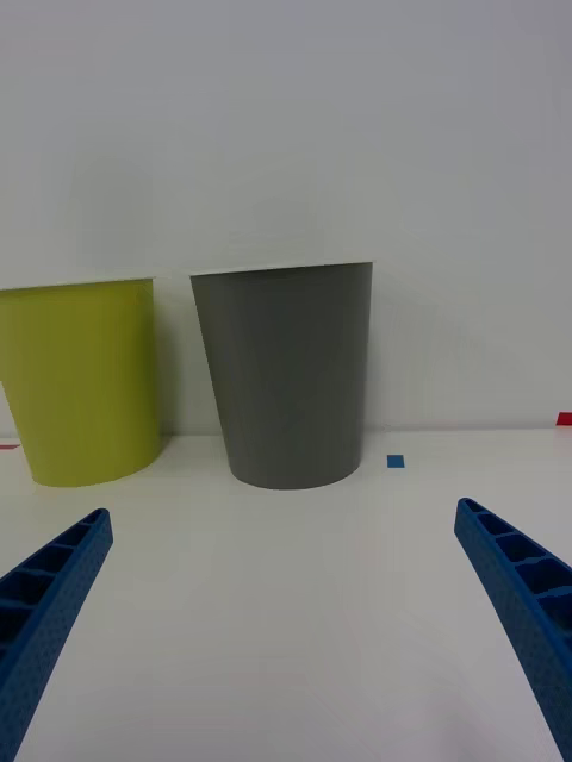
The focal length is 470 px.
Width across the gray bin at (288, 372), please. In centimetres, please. 16
